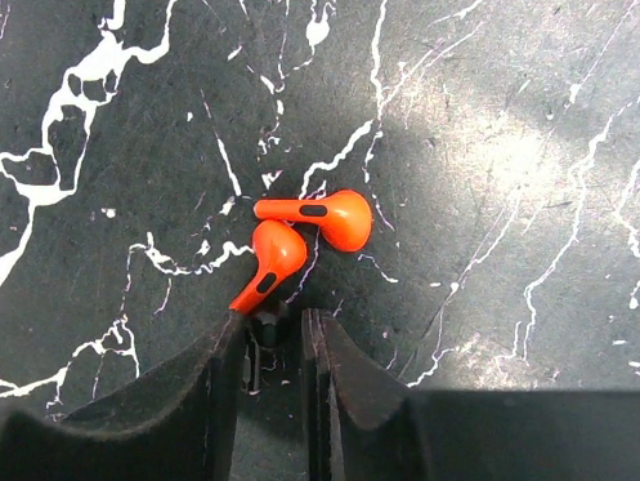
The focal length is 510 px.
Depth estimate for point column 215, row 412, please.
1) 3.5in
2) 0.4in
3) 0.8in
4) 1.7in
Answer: 1)
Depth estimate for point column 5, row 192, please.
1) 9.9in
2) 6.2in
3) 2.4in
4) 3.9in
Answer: 2)
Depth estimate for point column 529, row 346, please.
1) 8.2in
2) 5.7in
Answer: 2)
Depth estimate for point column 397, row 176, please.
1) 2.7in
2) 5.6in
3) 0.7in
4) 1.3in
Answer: 2)
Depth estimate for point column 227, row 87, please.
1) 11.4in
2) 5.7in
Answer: 2)
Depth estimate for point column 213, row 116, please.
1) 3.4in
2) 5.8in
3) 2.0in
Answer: 2)
